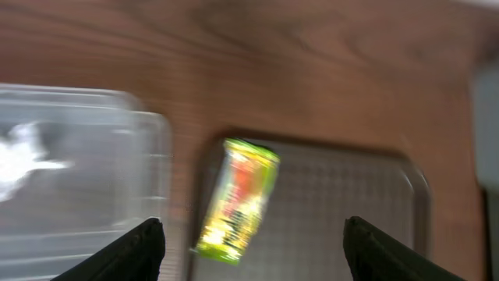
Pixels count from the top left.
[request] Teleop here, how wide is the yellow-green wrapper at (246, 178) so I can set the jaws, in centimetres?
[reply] ~6.0 cm
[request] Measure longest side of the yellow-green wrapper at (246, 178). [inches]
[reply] ~5.2 in
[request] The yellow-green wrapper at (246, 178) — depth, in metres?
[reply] ~0.284 m
